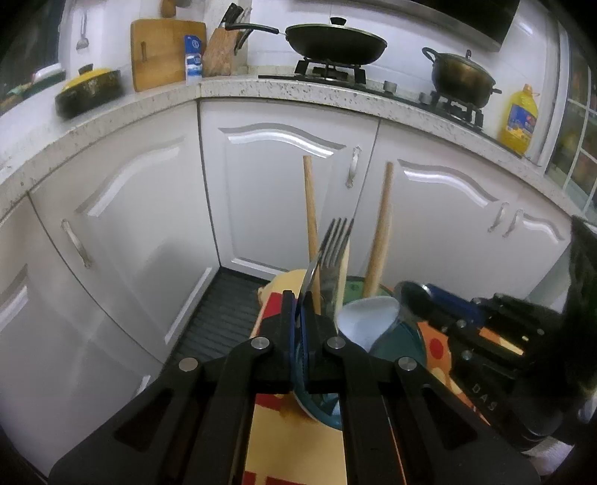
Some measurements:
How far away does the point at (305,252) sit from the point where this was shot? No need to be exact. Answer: 754 millimeters
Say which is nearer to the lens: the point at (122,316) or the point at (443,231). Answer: the point at (122,316)
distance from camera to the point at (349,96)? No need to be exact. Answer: 388 millimeters
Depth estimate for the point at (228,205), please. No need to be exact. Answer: 703 millimeters
